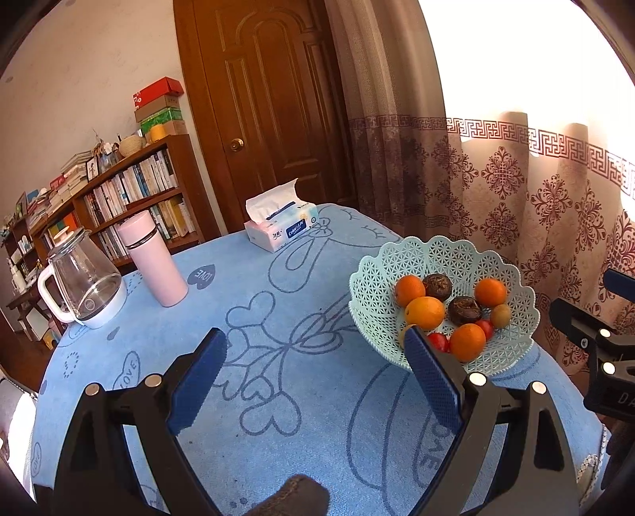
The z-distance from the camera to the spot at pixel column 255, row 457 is 6 in.
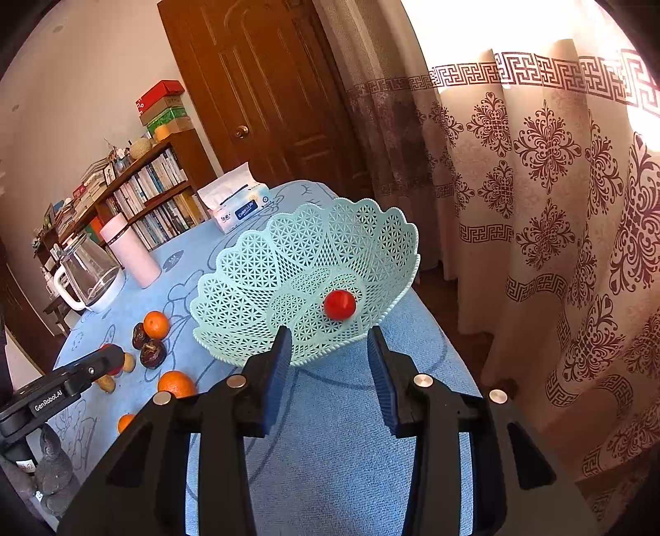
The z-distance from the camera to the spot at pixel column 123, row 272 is 22 in.
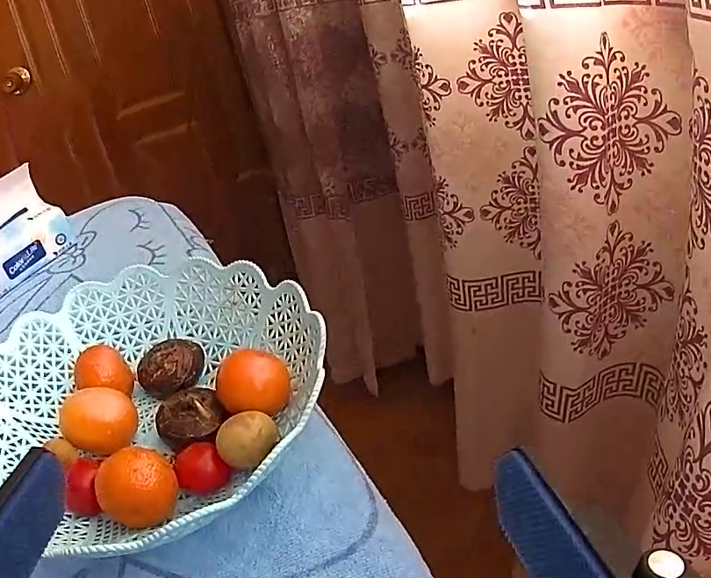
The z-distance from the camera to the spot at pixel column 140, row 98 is 48 in.
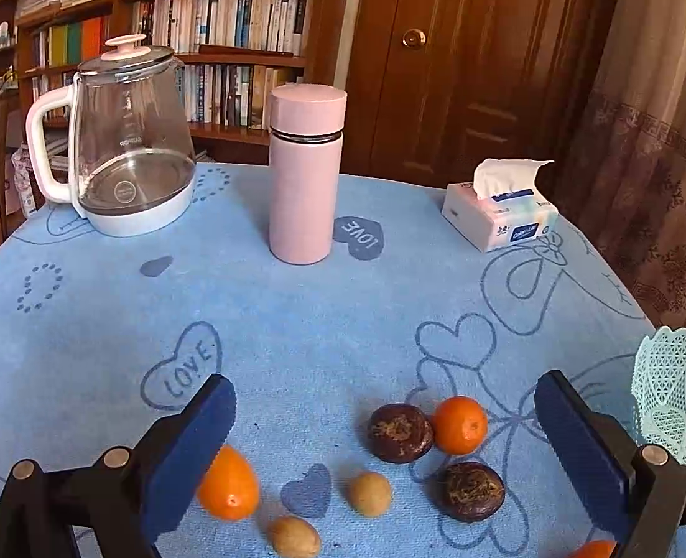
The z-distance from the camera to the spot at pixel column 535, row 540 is 7 in.
